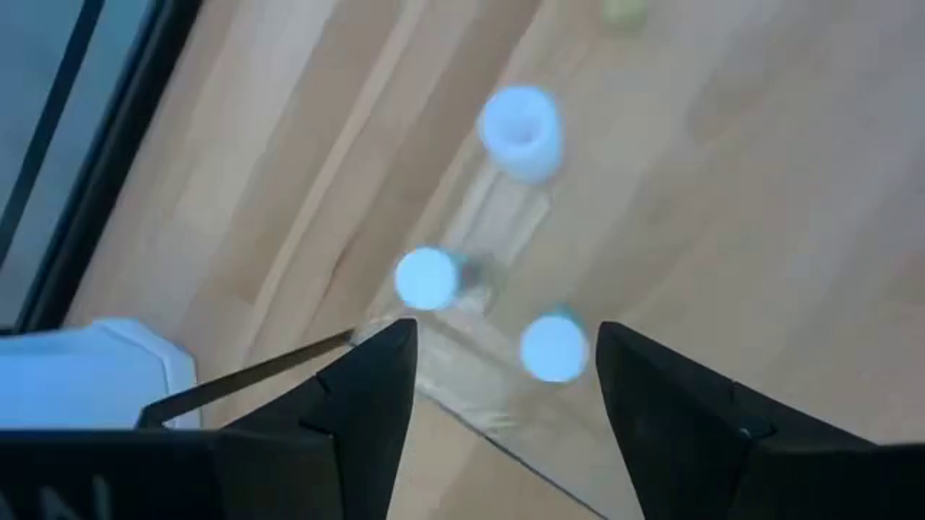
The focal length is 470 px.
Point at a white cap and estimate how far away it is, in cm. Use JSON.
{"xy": [428, 282], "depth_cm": 19.9}
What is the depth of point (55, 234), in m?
0.36
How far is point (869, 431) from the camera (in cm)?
25.5
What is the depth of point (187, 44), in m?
0.34
